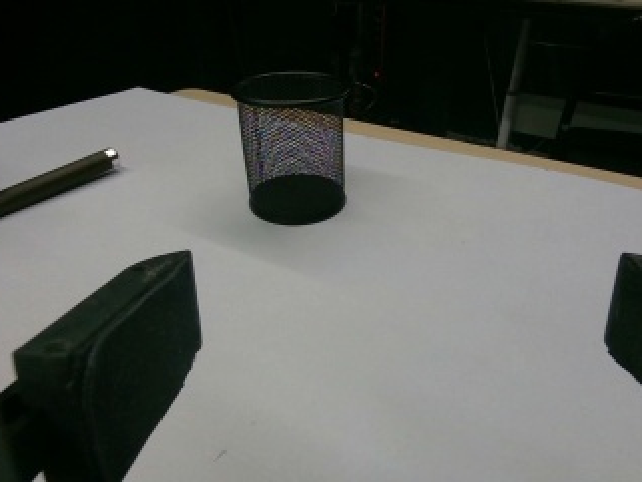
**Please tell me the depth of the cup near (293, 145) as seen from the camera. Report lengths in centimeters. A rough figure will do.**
32 cm

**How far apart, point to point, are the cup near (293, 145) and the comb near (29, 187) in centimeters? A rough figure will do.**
23 cm

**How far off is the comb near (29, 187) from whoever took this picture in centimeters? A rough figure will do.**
38 cm

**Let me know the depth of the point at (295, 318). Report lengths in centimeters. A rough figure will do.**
26 cm

